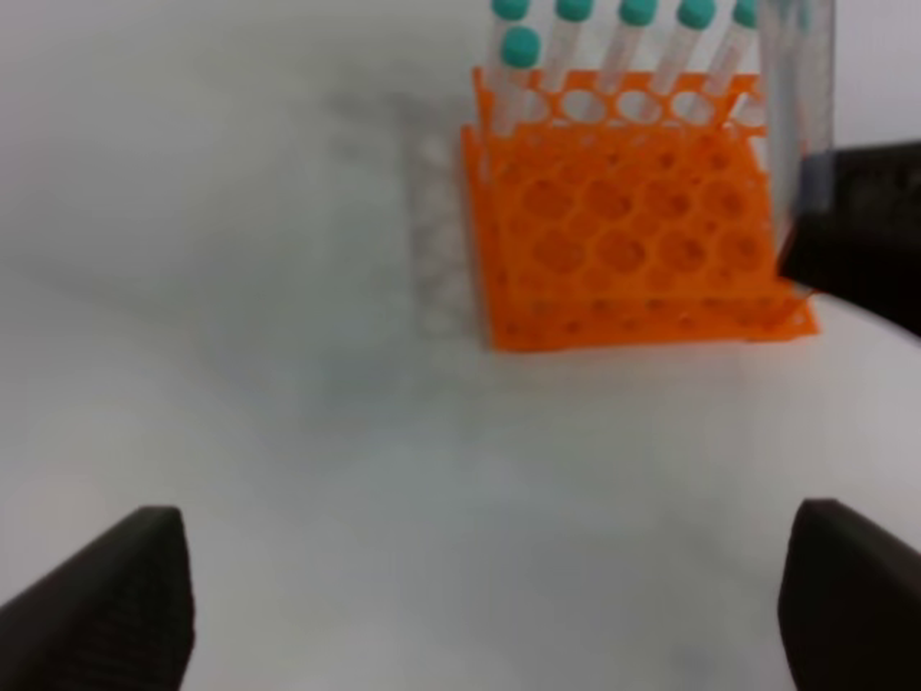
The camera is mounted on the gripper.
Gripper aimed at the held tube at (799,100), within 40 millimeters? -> no
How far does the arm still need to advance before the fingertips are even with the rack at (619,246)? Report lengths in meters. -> 0.379 meters
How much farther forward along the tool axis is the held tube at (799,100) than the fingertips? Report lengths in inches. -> 5.1 inches
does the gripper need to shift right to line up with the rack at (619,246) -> yes
